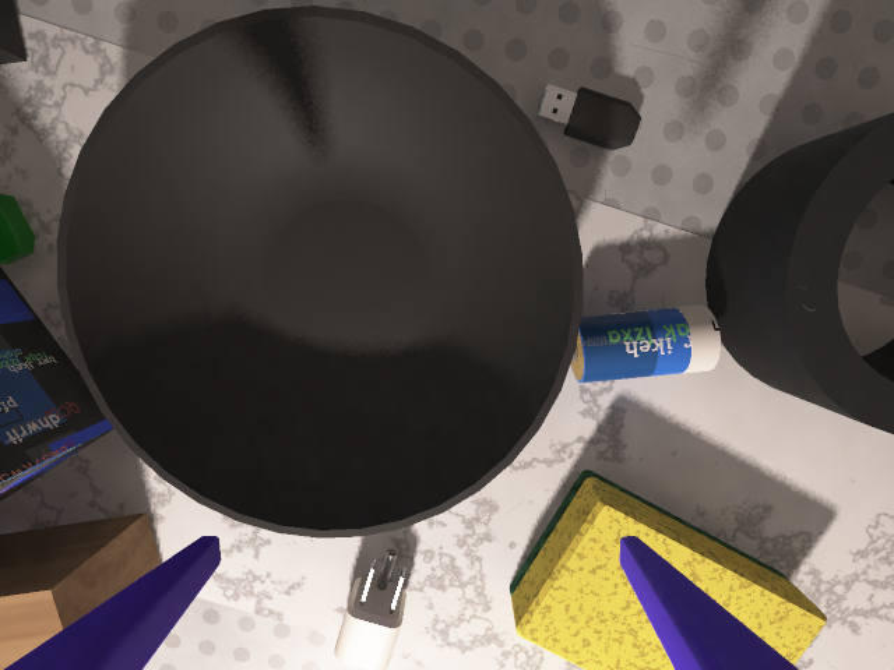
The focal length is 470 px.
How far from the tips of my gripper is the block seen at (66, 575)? Approximately 142 mm.
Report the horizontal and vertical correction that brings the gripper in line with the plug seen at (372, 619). Move 24 mm left and 70 mm down.
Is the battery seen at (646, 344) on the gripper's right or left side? My answer: right.
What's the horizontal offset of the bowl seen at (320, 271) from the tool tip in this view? It's 45 mm left.
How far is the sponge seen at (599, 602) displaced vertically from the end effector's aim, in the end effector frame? Shift 58 mm down to line up.
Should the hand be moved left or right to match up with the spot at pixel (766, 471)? For the spot at pixel (766, 471), it's right.
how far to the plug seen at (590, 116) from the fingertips 161 mm away.
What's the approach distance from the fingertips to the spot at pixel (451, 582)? Close to 81 mm.
